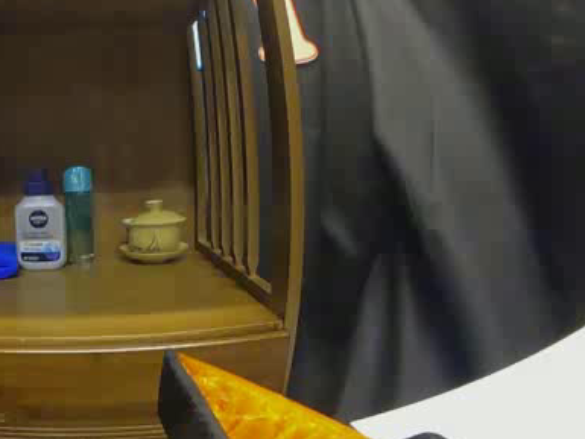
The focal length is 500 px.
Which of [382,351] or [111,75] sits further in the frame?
[382,351]

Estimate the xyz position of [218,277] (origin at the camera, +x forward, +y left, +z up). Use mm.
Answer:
(549, 80, -73)

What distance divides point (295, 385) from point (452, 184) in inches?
26.45

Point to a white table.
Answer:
[566, 410]

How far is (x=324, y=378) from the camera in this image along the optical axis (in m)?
1.231

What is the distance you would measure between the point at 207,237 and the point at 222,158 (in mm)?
155

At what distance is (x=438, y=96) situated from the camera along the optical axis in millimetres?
1117

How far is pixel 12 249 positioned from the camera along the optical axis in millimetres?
553

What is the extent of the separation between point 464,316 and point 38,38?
40.16 inches

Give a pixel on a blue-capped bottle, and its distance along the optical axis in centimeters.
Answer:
(41, 225), 53.0 centimeters

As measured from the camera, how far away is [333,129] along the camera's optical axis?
126.3 centimetres

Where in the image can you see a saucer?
[154,255]

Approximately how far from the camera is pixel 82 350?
1.097ft

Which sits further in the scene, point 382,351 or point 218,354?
point 382,351

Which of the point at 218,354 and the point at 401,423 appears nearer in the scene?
the point at 218,354

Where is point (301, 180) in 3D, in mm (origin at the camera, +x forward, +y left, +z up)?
(386, -7, 34)

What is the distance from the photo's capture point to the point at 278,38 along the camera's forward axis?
1.224ft

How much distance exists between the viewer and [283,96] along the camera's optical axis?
1.250ft

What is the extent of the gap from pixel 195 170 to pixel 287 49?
0.369 meters

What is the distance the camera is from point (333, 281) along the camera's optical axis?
126.2 cm
